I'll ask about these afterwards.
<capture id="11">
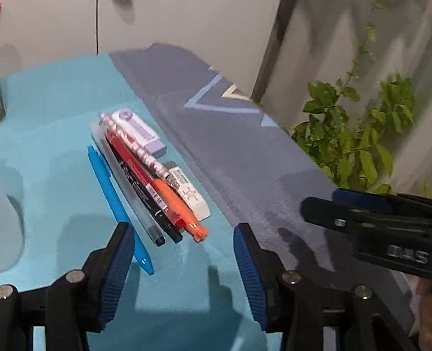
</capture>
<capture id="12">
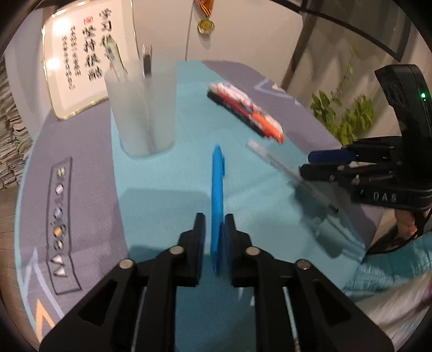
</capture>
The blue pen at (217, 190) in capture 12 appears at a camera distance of 14.8 cm.
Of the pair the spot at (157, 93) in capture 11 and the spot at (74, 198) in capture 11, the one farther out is the spot at (157, 93) in capture 11.
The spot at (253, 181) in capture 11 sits 25.3 cm from the camera.
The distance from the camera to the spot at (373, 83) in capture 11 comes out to 52.9 cm.
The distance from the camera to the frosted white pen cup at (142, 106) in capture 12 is 12.2 cm.
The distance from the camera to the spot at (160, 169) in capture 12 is 17.0 cm.
